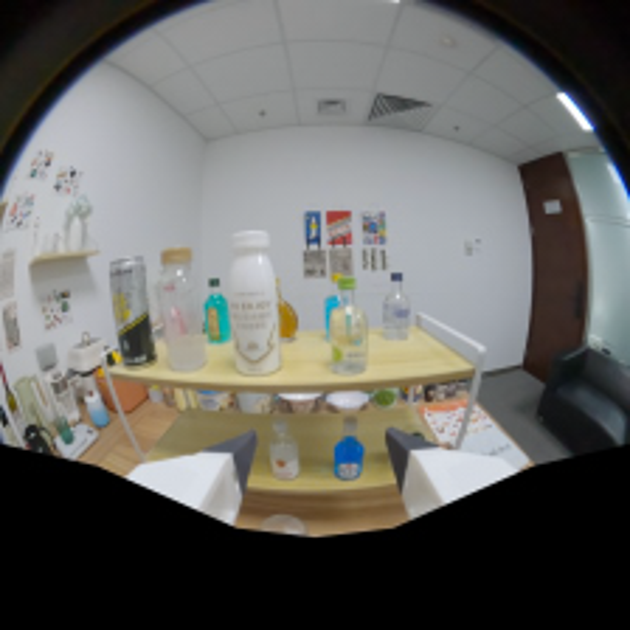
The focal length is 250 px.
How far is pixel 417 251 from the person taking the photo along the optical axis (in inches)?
77.18

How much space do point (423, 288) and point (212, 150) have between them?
2367mm

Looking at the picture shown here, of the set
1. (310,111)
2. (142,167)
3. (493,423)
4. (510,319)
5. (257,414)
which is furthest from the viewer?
(510,319)

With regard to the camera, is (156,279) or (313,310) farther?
(313,310)

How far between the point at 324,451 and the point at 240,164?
227.3 centimetres

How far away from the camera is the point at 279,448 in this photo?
27.6 centimetres

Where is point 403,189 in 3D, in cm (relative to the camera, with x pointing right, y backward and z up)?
(77.7, -185.6, 111.8)

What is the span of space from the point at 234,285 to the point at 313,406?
53.1cm

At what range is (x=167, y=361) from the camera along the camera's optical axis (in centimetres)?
29.0

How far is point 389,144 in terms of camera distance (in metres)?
1.77

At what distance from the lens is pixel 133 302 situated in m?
0.24

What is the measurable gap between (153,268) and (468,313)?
264.6cm

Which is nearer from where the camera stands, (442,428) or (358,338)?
(358,338)

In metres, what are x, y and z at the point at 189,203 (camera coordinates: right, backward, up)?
(-1.041, -1.694, 0.939)

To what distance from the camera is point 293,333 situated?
36.4 centimetres

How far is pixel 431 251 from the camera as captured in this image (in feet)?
6.42

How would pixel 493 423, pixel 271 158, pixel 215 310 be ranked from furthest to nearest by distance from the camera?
pixel 271 158
pixel 493 423
pixel 215 310

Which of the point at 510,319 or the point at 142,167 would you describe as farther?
the point at 510,319

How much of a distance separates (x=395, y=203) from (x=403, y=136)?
769 mm

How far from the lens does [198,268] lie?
195.3cm

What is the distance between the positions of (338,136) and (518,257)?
225.6cm

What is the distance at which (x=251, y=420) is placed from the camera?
1.424 ft

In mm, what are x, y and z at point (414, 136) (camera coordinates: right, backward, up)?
(962, -1732, 1744)
